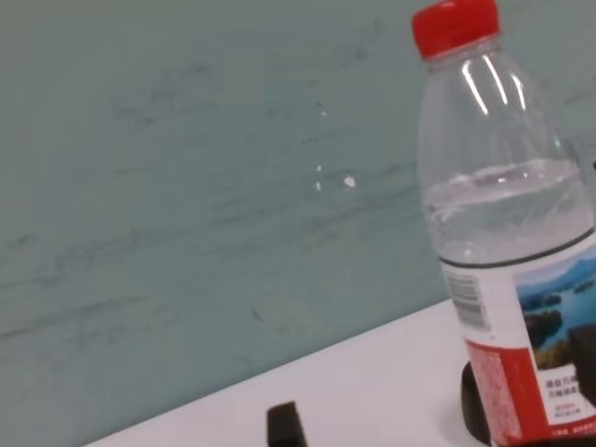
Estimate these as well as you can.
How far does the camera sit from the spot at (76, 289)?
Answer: The spot at (76, 289) sits about 53.0 cm away.
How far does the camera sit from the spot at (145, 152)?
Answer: The spot at (145, 152) sits about 53.4 cm away.
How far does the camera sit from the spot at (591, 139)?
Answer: The spot at (591, 139) sits about 64.5 cm away.
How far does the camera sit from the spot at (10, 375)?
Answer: The spot at (10, 375) sits about 52.3 cm away.
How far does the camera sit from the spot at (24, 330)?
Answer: The spot at (24, 330) sits about 52.2 cm away.
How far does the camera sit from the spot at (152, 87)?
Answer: The spot at (152, 87) sits about 53.0 cm away.
